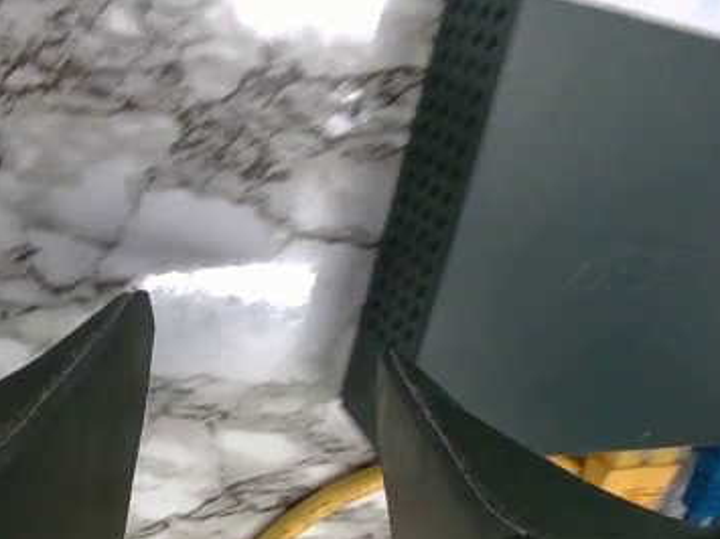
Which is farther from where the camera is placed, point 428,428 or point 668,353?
point 668,353

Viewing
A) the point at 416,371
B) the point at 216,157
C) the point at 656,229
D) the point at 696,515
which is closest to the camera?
the point at 416,371

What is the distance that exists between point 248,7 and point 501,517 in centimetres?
10.5

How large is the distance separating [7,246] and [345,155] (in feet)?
0.23

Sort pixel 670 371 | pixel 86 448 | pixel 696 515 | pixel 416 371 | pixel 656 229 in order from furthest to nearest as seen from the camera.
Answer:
pixel 696 515 > pixel 670 371 > pixel 656 229 > pixel 416 371 > pixel 86 448

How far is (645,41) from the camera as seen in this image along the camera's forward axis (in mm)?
155

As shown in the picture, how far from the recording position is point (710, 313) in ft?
0.64

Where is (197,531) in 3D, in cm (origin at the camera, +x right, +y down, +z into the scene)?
(-4.0, 6.4, 19.0)

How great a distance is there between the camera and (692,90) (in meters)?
0.16

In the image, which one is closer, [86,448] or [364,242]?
[86,448]

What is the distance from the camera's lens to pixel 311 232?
0.17m

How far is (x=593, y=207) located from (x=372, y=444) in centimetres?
7.2

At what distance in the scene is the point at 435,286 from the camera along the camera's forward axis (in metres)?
0.16

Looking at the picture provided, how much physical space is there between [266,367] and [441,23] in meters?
0.08

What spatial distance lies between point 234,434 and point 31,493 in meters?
0.10

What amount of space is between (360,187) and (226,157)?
31mm

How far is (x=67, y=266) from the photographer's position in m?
0.15

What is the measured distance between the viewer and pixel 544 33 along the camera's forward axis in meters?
0.14

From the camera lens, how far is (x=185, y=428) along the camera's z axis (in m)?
0.18

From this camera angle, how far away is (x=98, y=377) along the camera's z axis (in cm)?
11.6

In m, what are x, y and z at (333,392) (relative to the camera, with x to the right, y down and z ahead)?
(-0.007, 0.029, 0.190)

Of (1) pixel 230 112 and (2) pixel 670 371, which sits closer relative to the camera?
(1) pixel 230 112

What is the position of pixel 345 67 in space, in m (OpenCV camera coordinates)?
(-0.003, -0.040, 0.157)
